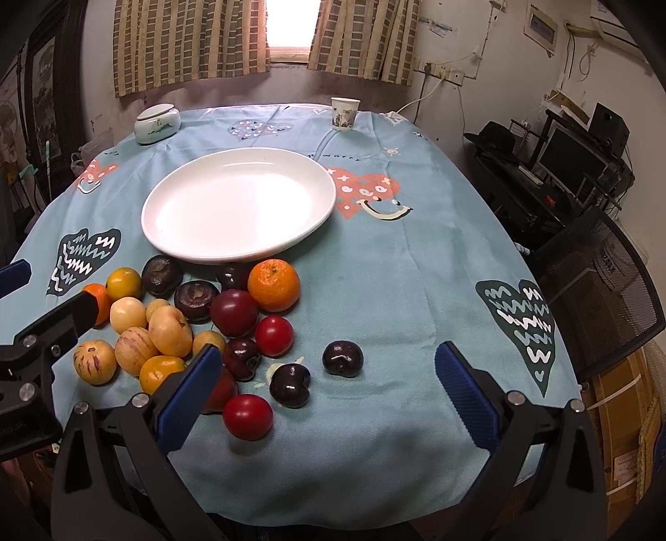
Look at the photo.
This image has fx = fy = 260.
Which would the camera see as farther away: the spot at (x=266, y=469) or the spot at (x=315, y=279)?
the spot at (x=315, y=279)
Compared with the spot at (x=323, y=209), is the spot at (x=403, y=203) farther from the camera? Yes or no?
Yes
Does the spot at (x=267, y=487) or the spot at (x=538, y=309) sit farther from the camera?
Farther: the spot at (x=538, y=309)
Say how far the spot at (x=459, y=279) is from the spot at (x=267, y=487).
Estimated: 28.1 centimeters.
